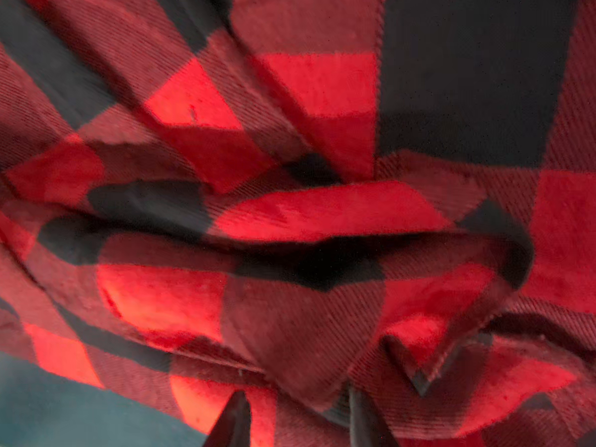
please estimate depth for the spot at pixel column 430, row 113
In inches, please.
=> Somewhere near 3.5 inches.
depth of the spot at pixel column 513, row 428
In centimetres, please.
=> Somewhere near 11.7 centimetres.
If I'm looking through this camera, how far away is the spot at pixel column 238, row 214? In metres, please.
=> It's about 0.102 metres away.
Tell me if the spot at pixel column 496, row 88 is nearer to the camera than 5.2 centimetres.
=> no
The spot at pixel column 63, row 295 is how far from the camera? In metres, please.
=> The camera is 0.128 metres from the spot at pixel column 63, row 295.
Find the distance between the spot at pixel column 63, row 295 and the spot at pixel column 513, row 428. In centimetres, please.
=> 17.0 centimetres or so.
